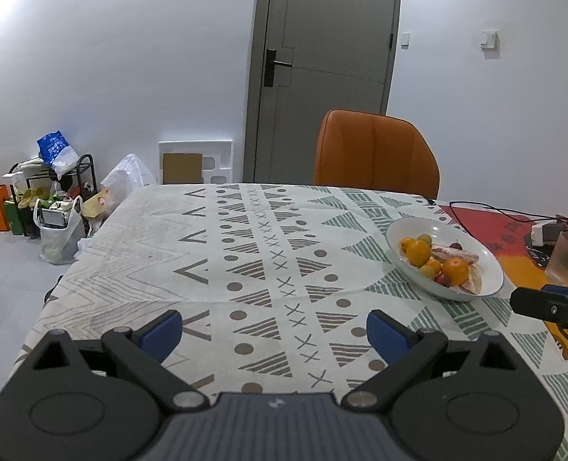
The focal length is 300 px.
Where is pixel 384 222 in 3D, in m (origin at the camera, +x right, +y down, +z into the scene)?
(0.187, -0.017, 0.530)

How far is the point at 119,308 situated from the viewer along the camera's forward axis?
285 millimetres

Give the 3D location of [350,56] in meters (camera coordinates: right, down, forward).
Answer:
(0.408, -1.067, 1.558)

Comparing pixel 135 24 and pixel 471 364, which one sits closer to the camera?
pixel 471 364

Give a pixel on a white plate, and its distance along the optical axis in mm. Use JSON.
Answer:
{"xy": [399, 236], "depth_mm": 450}

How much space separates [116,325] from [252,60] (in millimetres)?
1636

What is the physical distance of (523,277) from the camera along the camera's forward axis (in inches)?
17.20

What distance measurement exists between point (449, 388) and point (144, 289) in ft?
1.097

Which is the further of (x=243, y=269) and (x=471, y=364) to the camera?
(x=243, y=269)

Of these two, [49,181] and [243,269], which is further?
[49,181]

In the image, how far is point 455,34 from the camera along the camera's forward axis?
100.9cm

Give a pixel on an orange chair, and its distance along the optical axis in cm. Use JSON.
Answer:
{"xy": [375, 156], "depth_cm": 93.1}

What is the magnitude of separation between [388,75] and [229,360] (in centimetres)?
193.0

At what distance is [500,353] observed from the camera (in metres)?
0.070

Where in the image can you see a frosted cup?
[566, 259]

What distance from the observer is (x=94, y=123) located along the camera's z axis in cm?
147.5

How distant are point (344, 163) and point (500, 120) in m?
0.713

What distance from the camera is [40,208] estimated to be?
1.289 m

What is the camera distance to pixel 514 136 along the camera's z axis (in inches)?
32.22

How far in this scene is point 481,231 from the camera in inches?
23.20
